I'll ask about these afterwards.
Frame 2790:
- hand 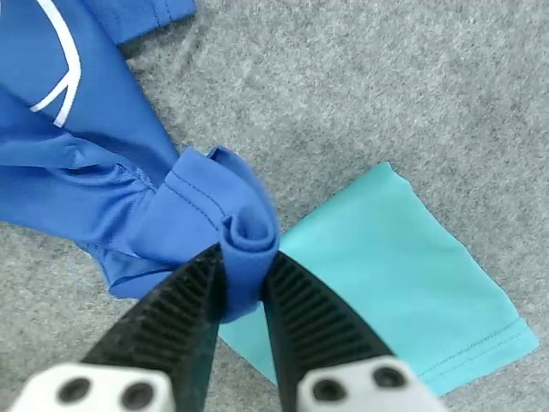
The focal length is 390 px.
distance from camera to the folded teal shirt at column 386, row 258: 24.0 cm.
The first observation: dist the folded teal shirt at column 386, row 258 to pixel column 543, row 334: 17.6 cm.
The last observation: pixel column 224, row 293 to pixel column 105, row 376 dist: 5.8 cm.
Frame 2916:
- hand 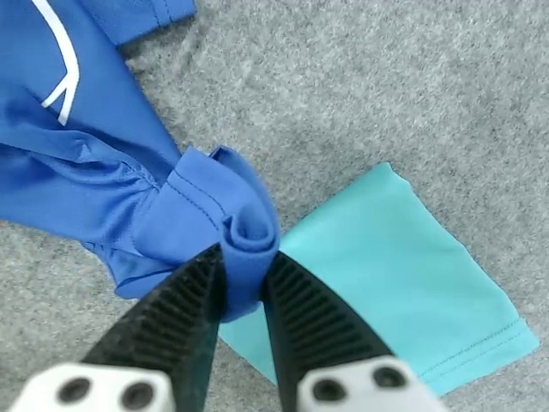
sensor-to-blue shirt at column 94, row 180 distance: 18.6 cm.
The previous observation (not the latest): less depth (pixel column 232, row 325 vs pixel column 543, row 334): Pixel column 232, row 325.
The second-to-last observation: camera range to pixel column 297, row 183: 23.1 cm.
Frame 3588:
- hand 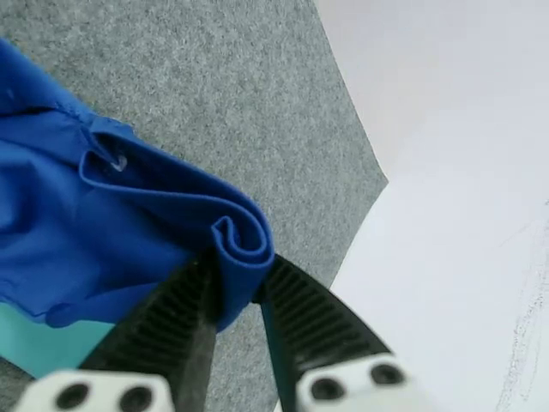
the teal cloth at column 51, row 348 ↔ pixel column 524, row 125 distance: 59.9 cm.
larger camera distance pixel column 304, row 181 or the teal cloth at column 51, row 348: Pixel column 304, row 181.
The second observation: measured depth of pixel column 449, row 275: 24.9 cm.
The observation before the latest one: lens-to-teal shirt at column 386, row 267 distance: 24.2 cm.
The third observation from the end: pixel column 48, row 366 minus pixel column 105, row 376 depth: 17.1 cm.
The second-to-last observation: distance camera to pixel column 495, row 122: 24.1 cm.
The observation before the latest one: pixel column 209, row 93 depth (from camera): 20.9 cm.
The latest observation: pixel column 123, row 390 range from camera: 7.2 cm.
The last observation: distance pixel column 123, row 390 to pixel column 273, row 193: 33.7 cm.
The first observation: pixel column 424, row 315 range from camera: 25.6 cm.
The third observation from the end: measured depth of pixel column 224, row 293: 12.8 cm.
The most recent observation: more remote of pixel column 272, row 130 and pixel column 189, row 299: Pixel column 272, row 130.
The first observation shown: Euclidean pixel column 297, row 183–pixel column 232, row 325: 9.3 cm.
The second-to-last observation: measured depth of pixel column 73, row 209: 19.0 cm.
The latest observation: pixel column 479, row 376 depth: 40.9 cm.
